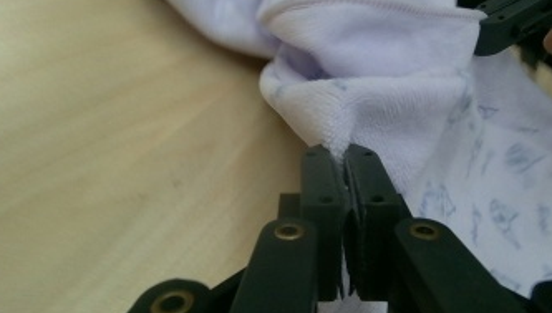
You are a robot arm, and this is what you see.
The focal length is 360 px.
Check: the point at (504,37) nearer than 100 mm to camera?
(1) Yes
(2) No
(2)
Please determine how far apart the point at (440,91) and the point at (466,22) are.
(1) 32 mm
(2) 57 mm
(2)
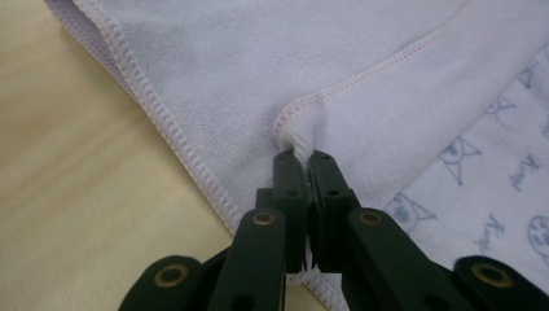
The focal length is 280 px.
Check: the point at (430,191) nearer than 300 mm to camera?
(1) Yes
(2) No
(1)
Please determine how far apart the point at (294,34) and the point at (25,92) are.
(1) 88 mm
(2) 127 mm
(2)
